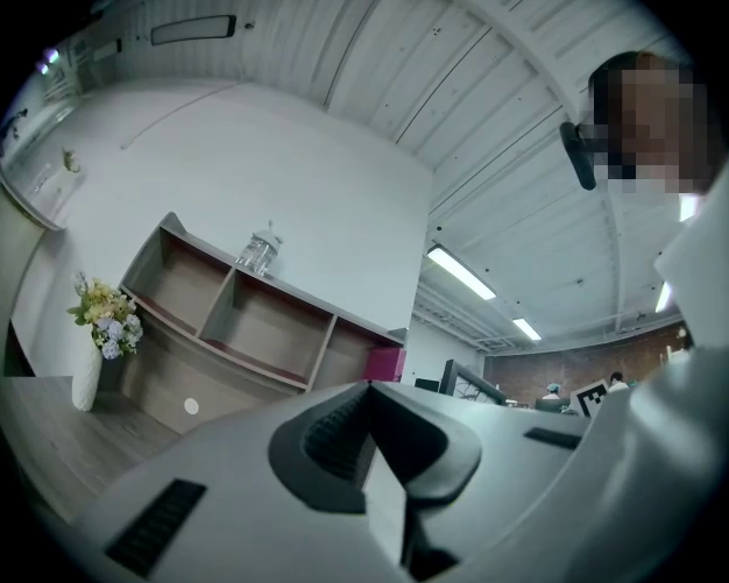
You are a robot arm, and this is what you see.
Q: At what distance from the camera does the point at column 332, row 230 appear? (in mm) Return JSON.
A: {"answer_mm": 726}
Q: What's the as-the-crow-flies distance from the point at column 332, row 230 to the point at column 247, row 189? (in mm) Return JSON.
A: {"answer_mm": 421}
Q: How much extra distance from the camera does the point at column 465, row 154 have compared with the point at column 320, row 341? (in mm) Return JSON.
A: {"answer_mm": 691}
